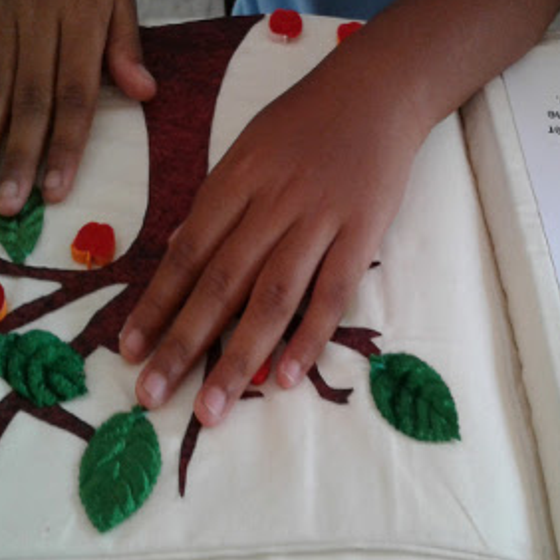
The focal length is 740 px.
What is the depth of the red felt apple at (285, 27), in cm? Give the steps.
Edges: (268, 24), (302, 24)
True size ~ 2.4 cm
Size in pixels = 302 - 268 = 34 px
Distance from the camera = focal length * true size / size in pixels = 740 * 2.4 / 34 = 52.2 cm
